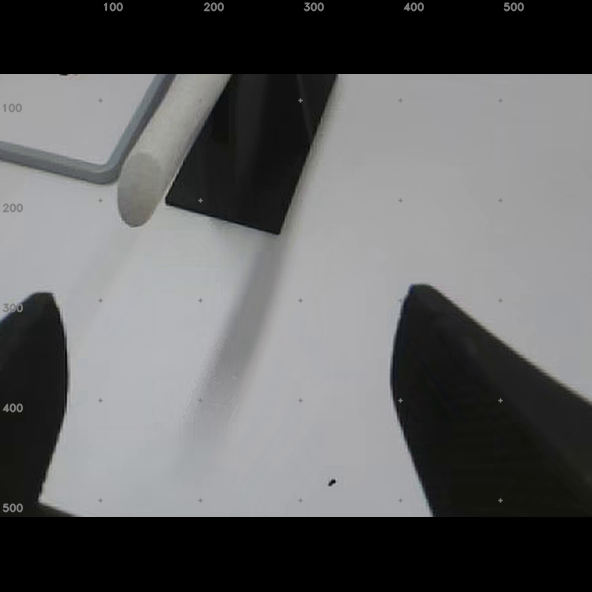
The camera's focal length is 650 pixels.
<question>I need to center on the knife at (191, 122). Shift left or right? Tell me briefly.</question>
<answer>Going by the photo, left.</answer>
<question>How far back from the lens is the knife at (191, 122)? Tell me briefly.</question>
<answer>I'd estimate 0.275 m.</answer>
